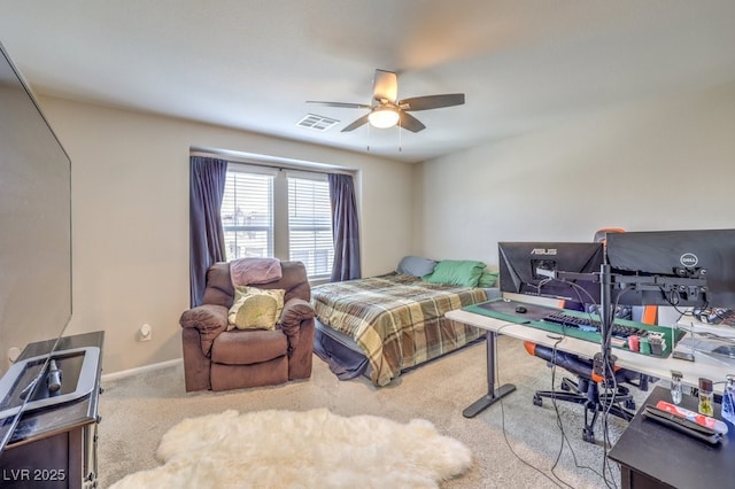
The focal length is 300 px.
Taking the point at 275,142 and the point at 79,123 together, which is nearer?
the point at 79,123

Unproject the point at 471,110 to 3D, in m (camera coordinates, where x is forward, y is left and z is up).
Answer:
(2.92, -1.00, 1.29)

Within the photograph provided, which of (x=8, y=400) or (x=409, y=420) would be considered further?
(x=409, y=420)

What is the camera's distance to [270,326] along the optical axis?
271 cm

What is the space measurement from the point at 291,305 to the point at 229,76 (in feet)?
6.21

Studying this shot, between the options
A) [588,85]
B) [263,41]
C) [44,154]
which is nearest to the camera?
[44,154]

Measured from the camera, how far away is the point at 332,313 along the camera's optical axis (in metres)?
3.08

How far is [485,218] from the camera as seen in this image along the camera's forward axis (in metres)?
4.13

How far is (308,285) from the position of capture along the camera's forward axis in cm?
337

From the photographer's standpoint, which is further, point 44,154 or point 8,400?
point 44,154

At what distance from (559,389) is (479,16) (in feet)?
8.76

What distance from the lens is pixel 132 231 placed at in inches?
111

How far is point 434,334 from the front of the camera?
3002 mm

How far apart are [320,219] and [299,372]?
223 cm

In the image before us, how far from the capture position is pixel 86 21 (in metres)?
1.65

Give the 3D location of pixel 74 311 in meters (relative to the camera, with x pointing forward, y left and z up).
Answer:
(2.55, 2.47, -0.57)

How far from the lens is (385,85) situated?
83.0 inches

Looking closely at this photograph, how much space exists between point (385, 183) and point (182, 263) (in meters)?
2.96

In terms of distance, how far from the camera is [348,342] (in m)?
2.90

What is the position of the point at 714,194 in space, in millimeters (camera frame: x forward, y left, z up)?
(2477, -2839, 408)

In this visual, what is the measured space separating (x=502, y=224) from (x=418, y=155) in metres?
1.60

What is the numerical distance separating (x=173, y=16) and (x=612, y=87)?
317cm

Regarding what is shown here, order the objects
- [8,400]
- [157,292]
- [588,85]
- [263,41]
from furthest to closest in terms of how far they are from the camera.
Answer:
[157,292] > [588,85] > [263,41] > [8,400]
